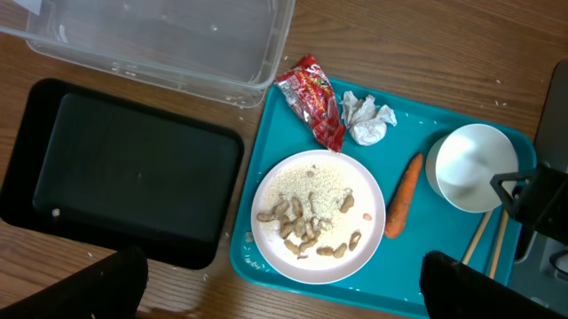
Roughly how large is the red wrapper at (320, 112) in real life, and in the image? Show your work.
Physical size ~ 12.1 cm
Edge pixels: (293, 68), (341, 146)
Apparent size = sqrt((341 - 293)**2 + (146 - 68)**2) = 92 px
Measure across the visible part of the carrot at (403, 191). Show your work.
Physical size ~ 11.8 cm
Edge pixels: (391, 237), (413, 158)
Apparent size = sqrt((413 - 391)**2 + (237 - 158)**2) = 82 px
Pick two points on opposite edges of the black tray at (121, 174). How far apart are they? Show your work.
Physical size ~ 19.9 cm
Edge pixels: (101, 245), (141, 105)
Apparent size = sqrt((141 - 101)**2 + (245 - 105)**2) = 146 px
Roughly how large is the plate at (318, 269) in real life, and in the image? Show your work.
Physical size ~ 18.6 cm
Edge pixels: (270, 264), (366, 168)
Apparent size = sqrt((366 - 270)**2 + (264 - 168)**2) = 136 px
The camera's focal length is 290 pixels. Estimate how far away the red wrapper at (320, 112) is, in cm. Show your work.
Distance from the camera = focal length * physical size / apparent size = 290 * 12.1 / 92 = 38.1 cm
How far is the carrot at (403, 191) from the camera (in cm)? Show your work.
Distance from the camera = focal length * physical size / apparent size = 290 * 11.8 / 82 = 41.7 cm
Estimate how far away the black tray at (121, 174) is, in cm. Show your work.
Distance from the camera = focal length * physical size / apparent size = 290 * 19.9 / 146 = 39.5 cm
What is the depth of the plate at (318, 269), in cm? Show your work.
Distance from the camera = focal length * physical size / apparent size = 290 * 18.6 / 136 = 39.7 cm
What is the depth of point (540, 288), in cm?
38.1
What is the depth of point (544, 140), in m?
0.427
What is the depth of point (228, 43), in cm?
40.1
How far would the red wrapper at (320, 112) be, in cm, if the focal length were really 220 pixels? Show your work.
Distance from the camera = focal length * physical size / apparent size = 220 * 12.1 / 92 = 28.9 cm
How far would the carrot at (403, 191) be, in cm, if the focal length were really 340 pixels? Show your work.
Distance from the camera = focal length * physical size / apparent size = 340 * 11.8 / 82 = 48.9 cm
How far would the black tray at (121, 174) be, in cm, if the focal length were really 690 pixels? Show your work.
Distance from the camera = focal length * physical size / apparent size = 690 * 19.9 / 146 = 94.0 cm
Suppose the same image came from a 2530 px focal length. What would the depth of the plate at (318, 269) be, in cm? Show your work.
Distance from the camera = focal length * physical size / apparent size = 2530 * 18.6 / 136 = 346.0 cm
